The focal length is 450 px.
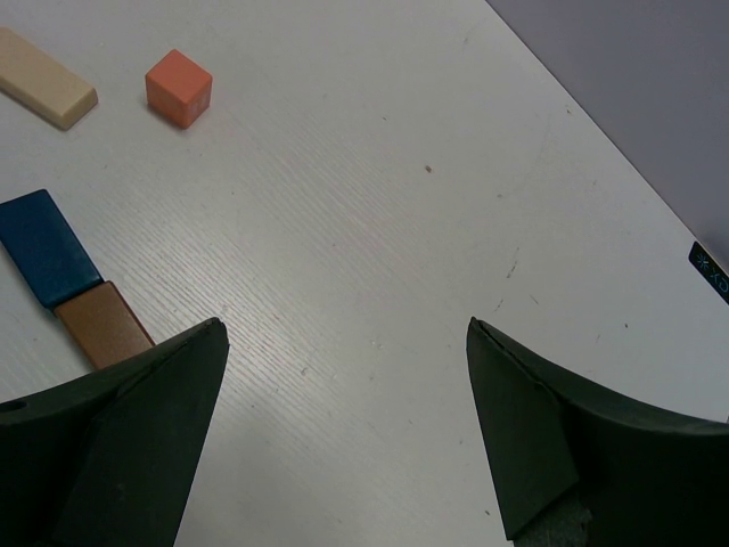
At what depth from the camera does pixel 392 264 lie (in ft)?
1.106

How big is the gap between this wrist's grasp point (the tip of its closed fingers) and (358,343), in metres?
0.163

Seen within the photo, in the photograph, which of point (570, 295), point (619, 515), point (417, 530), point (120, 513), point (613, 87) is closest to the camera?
point (619, 515)

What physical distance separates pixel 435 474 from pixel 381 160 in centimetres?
23.9

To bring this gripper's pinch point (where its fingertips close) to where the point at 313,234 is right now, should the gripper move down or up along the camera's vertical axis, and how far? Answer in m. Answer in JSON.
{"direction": "up", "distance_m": 0.049}

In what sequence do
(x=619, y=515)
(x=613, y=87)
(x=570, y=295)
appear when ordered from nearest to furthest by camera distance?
1. (x=619, y=515)
2. (x=570, y=295)
3. (x=613, y=87)

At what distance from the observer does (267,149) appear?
32.3 centimetres

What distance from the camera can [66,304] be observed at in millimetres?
225

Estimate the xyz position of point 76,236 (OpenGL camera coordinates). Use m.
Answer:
(-0.170, 0.026, -0.260)

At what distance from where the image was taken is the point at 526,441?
0.315 feet

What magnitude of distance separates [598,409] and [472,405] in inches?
10.58

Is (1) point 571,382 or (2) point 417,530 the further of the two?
(2) point 417,530

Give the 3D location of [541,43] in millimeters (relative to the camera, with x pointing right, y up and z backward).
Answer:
(184, 246, -459)

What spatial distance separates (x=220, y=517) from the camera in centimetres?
25.0

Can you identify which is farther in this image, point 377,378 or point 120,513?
point 377,378

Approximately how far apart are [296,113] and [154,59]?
10.3 cm

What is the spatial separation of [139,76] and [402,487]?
328 mm

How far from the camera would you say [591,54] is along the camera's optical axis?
1.438ft

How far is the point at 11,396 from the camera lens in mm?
229

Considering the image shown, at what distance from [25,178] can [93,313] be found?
3.99 inches

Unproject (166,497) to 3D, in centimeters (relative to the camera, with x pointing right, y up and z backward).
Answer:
(-4.8, -5.2, -10.6)

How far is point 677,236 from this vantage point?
0.484 m

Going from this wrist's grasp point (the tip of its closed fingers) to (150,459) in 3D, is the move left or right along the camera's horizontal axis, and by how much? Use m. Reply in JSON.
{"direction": "left", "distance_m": 0.041}

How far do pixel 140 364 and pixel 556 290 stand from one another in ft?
1.205

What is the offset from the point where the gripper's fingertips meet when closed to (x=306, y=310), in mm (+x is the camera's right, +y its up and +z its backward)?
(-33, -4, -153)

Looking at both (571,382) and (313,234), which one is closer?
(571,382)

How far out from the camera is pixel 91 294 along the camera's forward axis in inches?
9.07
